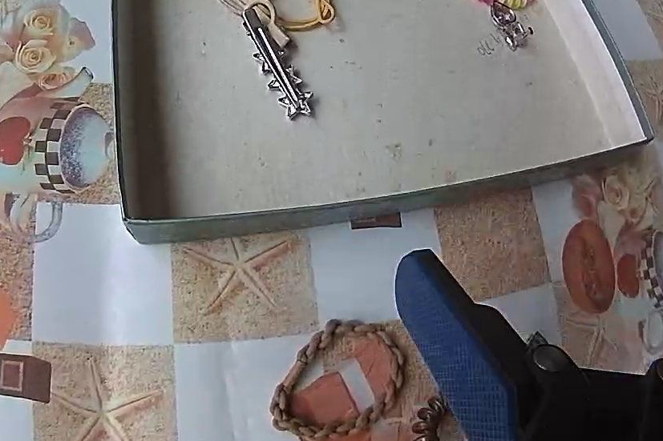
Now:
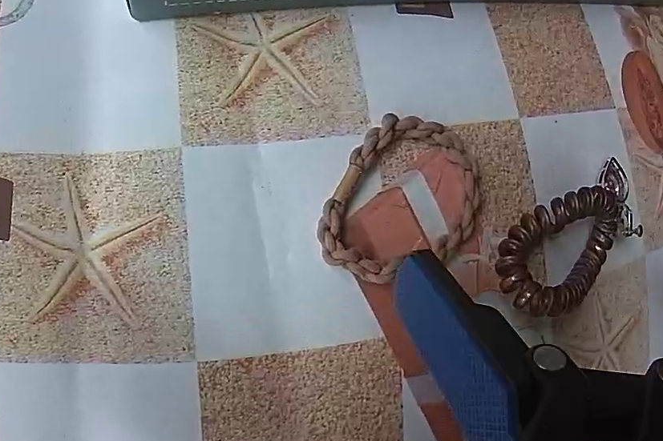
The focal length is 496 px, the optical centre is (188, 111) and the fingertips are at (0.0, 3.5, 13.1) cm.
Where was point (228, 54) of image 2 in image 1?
[210, 272]
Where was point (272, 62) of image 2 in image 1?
[244, 278]
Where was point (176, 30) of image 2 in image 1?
[171, 252]
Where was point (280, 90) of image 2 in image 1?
[249, 301]
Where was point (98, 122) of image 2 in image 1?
[112, 323]
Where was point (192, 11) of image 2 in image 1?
[184, 239]
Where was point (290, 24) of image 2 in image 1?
[261, 245]
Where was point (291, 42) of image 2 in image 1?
[261, 261]
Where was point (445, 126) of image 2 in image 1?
[380, 324]
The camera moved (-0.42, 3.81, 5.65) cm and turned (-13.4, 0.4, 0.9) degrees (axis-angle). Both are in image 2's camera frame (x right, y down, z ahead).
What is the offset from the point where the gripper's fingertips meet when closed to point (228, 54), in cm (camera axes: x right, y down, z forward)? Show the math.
Same point in image 1: (210, 272)
Lens distortion: too large to triangulate
Estimated depth ≈ 14.6 cm
Right of the camera = (x − centre x) × depth / focal length = (228 − 188) × 14.6 / 496 = 1.2 cm
Down from the camera = (y − centre y) × depth / focal length = (54 − 111) × 14.6 / 496 = -1.7 cm
Offset = (right, down, depth) − fingertips = (1.2, -1.7, 14.6) − (0.0, 3.5, 13.1) = (1.2, -5.2, 1.5) cm
Would closing now pinch that exact spot? no
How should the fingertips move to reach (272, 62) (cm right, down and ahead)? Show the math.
Same point in image 1: (244, 278)
Lens distortion: too large to triangulate
Estimated depth ≈ 14.5 cm
Right of the camera = (x − centre x) × depth / focal length = (272 − 188) × 14.5 / 496 = 2.5 cm
Down from the camera = (y − centre y) × depth / focal length = (62 − 111) × 14.5 / 496 = -1.4 cm
Offset = (right, down, depth) − fingertips = (2.5, -1.4, 14.5) − (0.0, 3.5, 13.1) = (2.5, -4.9, 1.4) cm
Would closing now pinch that exact spot? no
